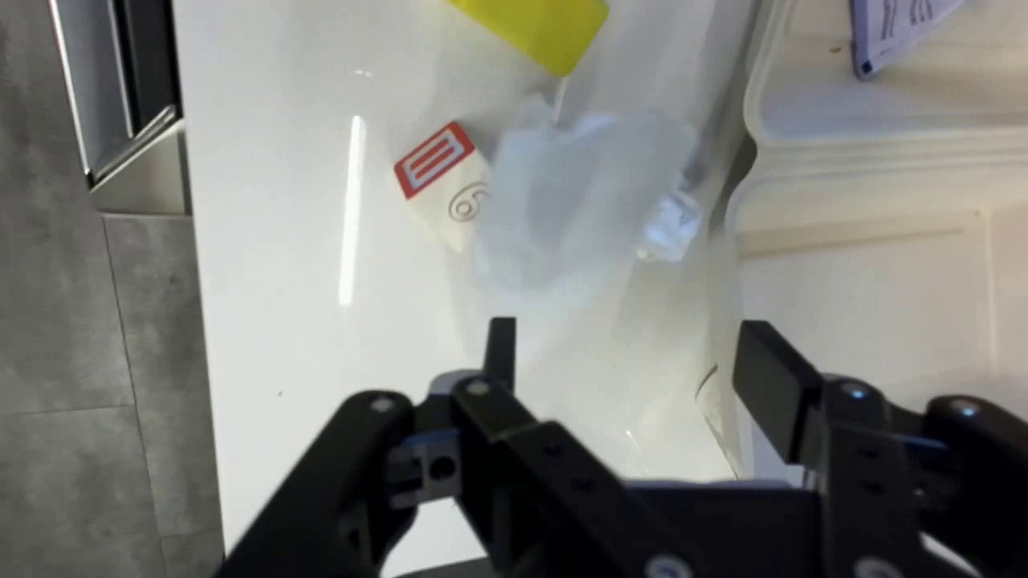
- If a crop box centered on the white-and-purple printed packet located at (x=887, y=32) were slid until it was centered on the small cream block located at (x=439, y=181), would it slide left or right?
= left
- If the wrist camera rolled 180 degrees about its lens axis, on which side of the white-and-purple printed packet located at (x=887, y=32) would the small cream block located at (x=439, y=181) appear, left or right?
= right
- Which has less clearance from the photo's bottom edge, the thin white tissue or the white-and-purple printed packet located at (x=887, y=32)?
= the thin white tissue
